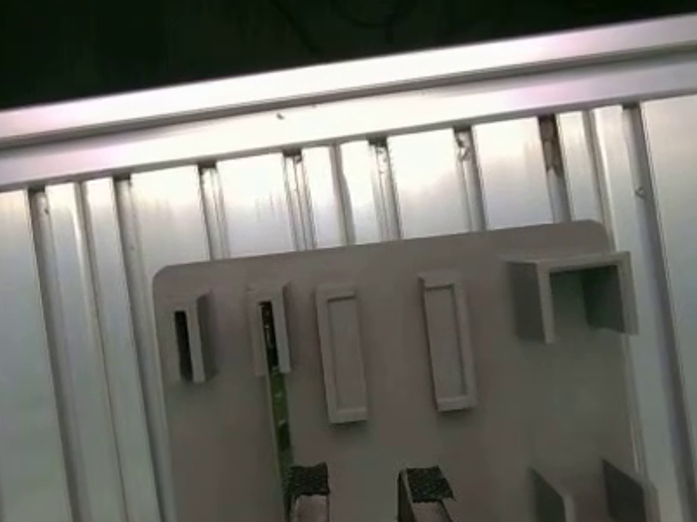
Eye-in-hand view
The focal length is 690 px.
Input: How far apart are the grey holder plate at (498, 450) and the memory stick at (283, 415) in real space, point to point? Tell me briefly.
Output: The grey holder plate at (498, 450) and the memory stick at (283, 415) are 9.7 cm apart.
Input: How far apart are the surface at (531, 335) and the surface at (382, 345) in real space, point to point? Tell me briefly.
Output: The surface at (531, 335) and the surface at (382, 345) are 6.4 cm apart.
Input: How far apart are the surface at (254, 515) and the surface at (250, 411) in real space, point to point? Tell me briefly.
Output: The surface at (254, 515) and the surface at (250, 411) are 4.6 cm apart.
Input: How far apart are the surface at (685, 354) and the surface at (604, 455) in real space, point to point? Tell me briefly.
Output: The surface at (685, 354) and the surface at (604, 455) are 6.0 cm apart.
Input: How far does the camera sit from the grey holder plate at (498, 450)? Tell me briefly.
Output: The camera sees the grey holder plate at (498, 450) at a depth of 31.1 cm.
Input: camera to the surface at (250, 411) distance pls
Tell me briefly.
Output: From the viewpoint of this photo, the surface at (250, 411) is 30.7 cm away.
